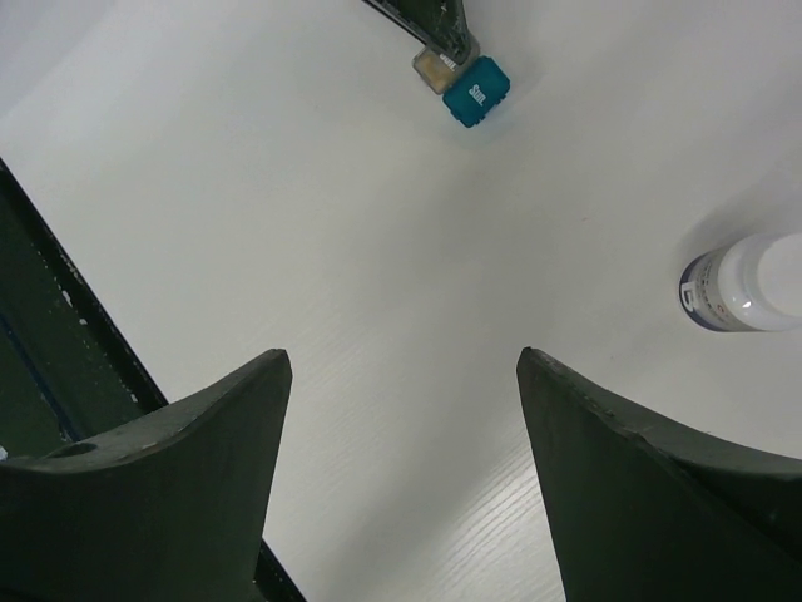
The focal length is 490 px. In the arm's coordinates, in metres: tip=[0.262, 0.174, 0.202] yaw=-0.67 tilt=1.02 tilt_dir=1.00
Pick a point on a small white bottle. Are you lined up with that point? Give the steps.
Small white bottle: at (742, 287)
Where the gripper would land, going straight down: (452, 362)
Gap right in the image ≈ 0.147 m
Gap up in the image ≈ 0.034 m
Image right, in the arm's axes = (cos(yaw), sin(yaw)) = (cos(-0.67), sin(-0.67)) = (0.784, -0.621)
Image up, in the arm's axes = (-sin(yaw), cos(yaw)) = (0.621, 0.784)
Move = gap right × image right + gap up × image up = 0.147 × (0.784, -0.621) + 0.034 × (0.621, 0.784) = (0.136, -0.065) m
Goal = tip + move = (0.262, 0.174) + (0.136, -0.065) = (0.398, 0.109) m
Length of the move = √(0.136² + (-0.065)²) = 0.151 m
Lined up (within 0.02 m)? 0.151 ≥ 0.02, so no
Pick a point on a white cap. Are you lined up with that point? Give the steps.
White cap: at (781, 262)
Where the gripper would land, going straight down: (452, 362)
Gap right in the image ≈ 0.159 m
Gap up in the image ≈ 0.043 m
Image right, in the arm's axes = (cos(yaw), sin(yaw)) = (cos(-0.67), sin(-0.67)) = (0.784, -0.621)
Image up, in the arm's axes = (-sin(yaw), cos(yaw)) = (0.621, 0.784)
Move = gap right × image right + gap up × image up = 0.159 × (0.784, -0.621) + 0.043 × (0.621, 0.784) = (0.151, -0.065) m
Goal = tip + move = (0.262, 0.174) + (0.151, -0.065) = (0.413, 0.109) m
Length of the move = √(0.151² + (-0.065)²) = 0.164 m
Lined up (within 0.02 m)? 0.164 ≥ 0.02, so no
